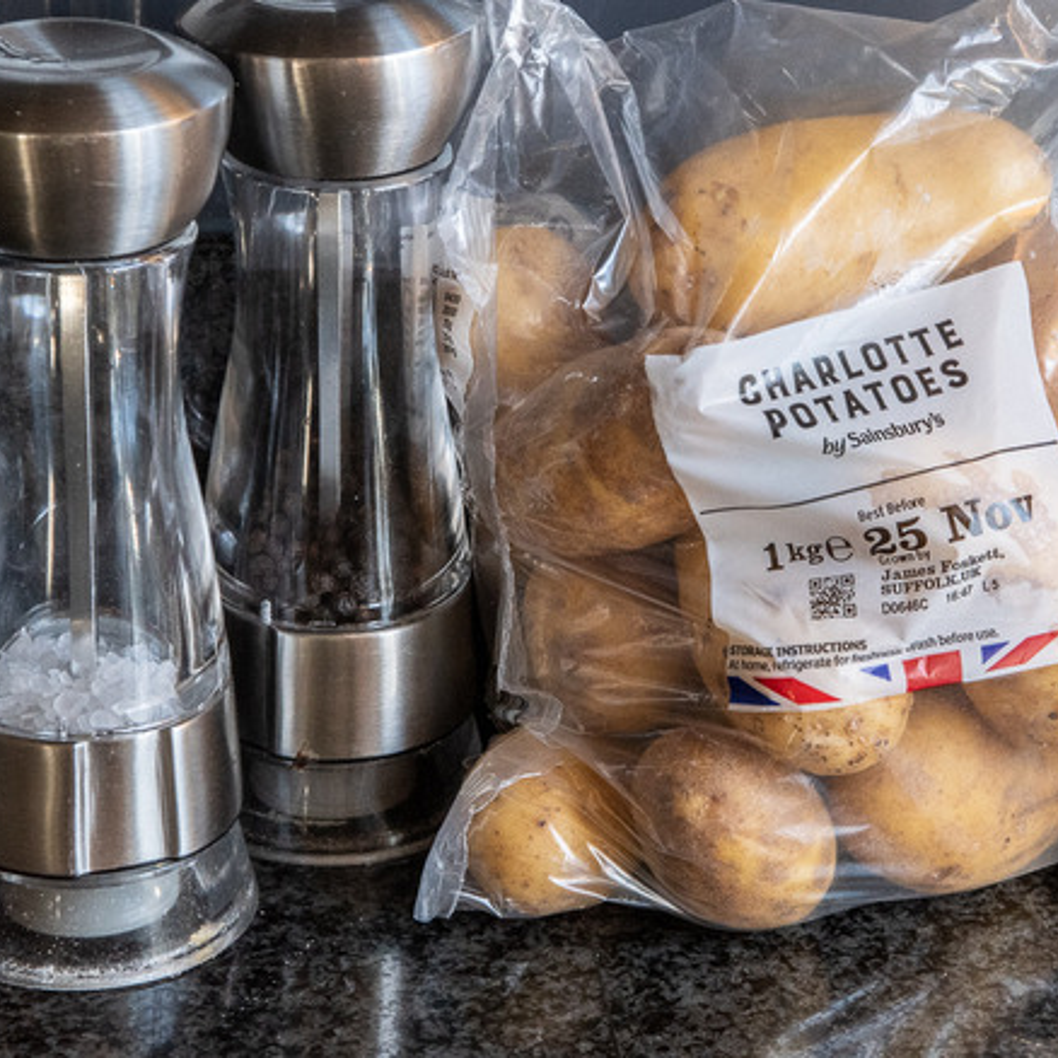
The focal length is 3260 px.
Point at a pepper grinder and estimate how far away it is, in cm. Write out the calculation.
Location: (80, 513)
Edges: (66, 20), (95, 984)
Apparent size = √((95 − 66)² + (984 − 20)²) = 964 px
True size ≈ 18.6 cm
Distance = focal length × true size ÷ apparent size = 3260 × 18.6 ÷ 964 = 62.9 cm
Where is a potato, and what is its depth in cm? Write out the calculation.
Location: (836, 213)
Edges: (653, 257), (1044, 160)
Apparent size = √((1044 − 653)² + (257 − 160)²) = 403 px
True size ≈ 7.9 cm
Distance = focal length × true size ÷ apparent size = 3260 × 7.9 ÷ 403 = 63.9 cm
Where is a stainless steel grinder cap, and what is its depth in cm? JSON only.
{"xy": [66, 136], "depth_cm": 56.4}
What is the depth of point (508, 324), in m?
0.657
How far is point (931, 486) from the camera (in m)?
0.633
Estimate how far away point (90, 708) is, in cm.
62.8
